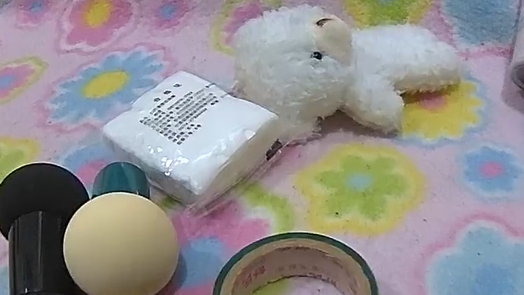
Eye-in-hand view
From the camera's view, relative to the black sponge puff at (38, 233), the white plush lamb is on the right.
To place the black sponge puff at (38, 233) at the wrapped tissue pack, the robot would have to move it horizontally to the right in the image.
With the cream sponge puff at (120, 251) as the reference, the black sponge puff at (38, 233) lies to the left in the picture.
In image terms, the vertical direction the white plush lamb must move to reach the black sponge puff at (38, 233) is down.
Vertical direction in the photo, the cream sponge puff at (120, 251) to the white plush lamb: up.
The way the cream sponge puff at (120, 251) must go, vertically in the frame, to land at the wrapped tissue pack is up.
